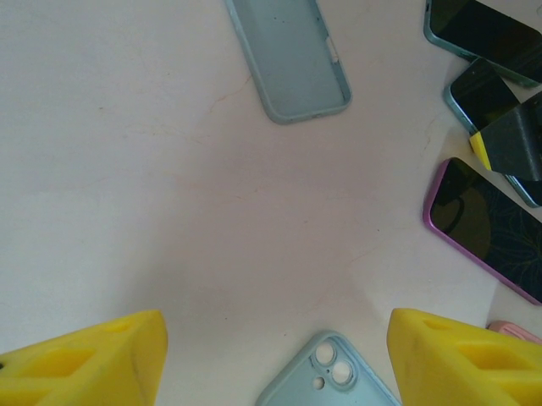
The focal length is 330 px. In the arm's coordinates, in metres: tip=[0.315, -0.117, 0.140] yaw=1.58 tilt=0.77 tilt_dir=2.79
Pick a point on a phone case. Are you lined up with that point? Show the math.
Phone case: pixel (290, 54)
Spot straight below the gripper: (211, 307)
Offset right in the picture ~ 0.056 m
Offset up in the picture ~ 0.193 m
Picture right, in the arm's axes = (cos(yaw), sin(yaw)) = (cos(1.58), sin(1.58)) = (-0.009, 1.000)
Picture up, in the arm's axes = (-sin(yaw), cos(yaw)) = (-1.000, -0.009)
Move = offset right * picture right + offset up * picture up = 0.056 * (-0.009, 1.000) + 0.193 * (-1.000, -0.009) = (-0.194, 0.054) m
Target = tip + move = (0.315, -0.117) + (-0.194, 0.054) = (0.121, -0.063) m
Distance to move = sqrt((-0.194)**2 + 0.054**2) = 0.201 m
Lined up (within 0.02 m)? 0.201 >= 0.02, so no
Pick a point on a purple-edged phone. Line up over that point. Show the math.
Purple-edged phone: pixel (467, 211)
Spot straight below the gripper: (211, 307)
Offset right in the picture ~ 0.209 m
Offset up in the picture ~ 0.072 m
Picture right, in the arm's axes = (cos(yaw), sin(yaw)) = (cos(1.58), sin(1.58)) = (-0.009, 1.000)
Picture up, in the arm's axes = (-sin(yaw), cos(yaw)) = (-1.000, -0.009)
Move = offset right * picture right + offset up * picture up = 0.209 * (-0.009, 1.000) + 0.072 * (-1.000, -0.009) = (-0.074, 0.208) m
Target = tip + move = (0.315, -0.117) + (-0.074, 0.208) = (0.241, 0.091) m
Distance to move = sqrt((-0.074)**2 + 0.208**2) = 0.221 m
Already lined up (within 0.02 m)? 0.221 >= 0.02, so no
